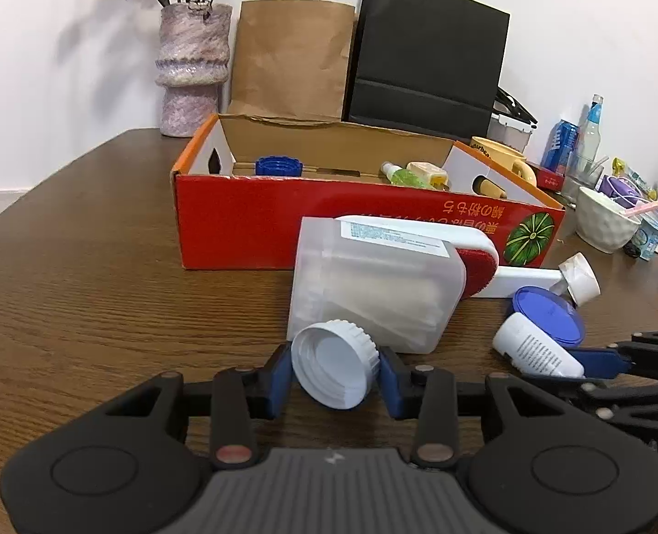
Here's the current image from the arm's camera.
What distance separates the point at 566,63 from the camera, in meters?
Around 0.547 meters.
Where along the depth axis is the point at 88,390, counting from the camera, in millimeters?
Around 134 millimeters.
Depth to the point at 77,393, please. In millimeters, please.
Around 130 millimeters.
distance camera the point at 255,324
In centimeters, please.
Around 19.5 centimeters.
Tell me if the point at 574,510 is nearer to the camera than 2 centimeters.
Nope.
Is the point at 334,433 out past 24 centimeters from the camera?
Nope.
